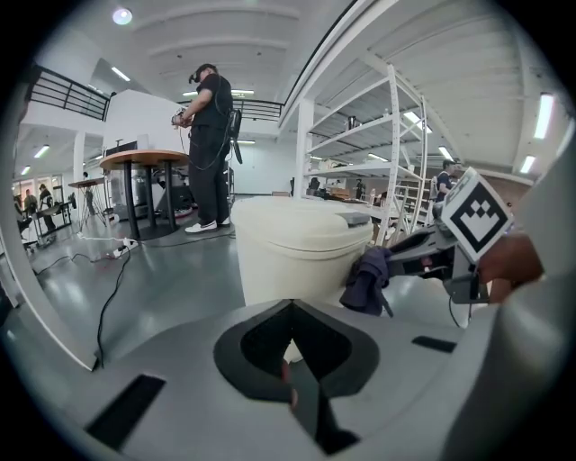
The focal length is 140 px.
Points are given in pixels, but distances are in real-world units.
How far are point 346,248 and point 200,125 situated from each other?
53.70 inches

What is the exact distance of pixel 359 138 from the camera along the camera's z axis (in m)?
1.373

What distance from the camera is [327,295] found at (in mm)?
176

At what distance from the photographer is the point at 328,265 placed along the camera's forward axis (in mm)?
154

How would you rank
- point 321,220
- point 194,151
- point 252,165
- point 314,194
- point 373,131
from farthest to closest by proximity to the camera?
point 252,165
point 314,194
point 373,131
point 194,151
point 321,220

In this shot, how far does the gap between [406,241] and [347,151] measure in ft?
8.081

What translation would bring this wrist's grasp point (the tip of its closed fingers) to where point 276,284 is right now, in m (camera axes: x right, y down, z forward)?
(-0.025, 0.016, 0.063)

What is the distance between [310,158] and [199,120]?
2.157m

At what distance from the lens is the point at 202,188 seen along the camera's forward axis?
1033mm

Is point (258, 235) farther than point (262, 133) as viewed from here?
No

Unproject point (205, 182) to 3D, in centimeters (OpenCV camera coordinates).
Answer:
(-72.4, -42.6, 102.6)

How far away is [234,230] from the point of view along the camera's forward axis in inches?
52.33

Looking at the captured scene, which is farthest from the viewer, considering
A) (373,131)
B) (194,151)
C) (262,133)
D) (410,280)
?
(262,133)

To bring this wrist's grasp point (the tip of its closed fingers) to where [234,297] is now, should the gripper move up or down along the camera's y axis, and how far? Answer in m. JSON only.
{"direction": "down", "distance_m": 0.230}

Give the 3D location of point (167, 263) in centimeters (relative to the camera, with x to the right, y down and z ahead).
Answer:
(-75.7, 19.8, 66.7)

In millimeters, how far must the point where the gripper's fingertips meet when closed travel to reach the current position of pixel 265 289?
101

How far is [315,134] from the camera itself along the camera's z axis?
235.4cm

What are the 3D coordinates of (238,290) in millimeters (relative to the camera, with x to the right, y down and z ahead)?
(-230, 268, 570)

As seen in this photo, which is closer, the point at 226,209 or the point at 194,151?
the point at 194,151

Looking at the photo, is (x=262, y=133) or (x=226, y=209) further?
(x=262, y=133)

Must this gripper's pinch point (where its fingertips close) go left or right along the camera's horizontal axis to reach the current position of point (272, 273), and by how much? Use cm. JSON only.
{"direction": "left", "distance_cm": 3.0}

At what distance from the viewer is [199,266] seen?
0.698 m

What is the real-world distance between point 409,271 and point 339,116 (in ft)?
7.476

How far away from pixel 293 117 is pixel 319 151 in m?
1.861

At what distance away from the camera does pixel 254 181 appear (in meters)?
5.508

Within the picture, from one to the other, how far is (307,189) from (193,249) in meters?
2.255

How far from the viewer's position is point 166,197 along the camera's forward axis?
1085 millimetres
